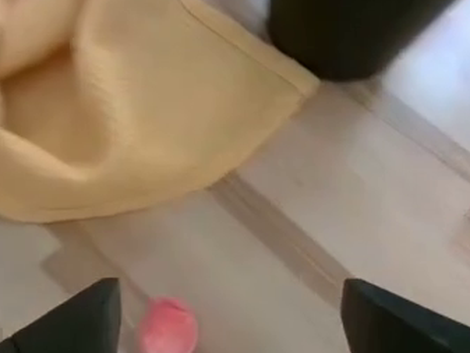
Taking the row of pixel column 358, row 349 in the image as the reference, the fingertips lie above it.
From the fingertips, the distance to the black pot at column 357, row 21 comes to 15.7cm.
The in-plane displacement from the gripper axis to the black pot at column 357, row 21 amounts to 6.0cm right and 6.8cm up.
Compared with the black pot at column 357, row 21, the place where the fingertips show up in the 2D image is lower.
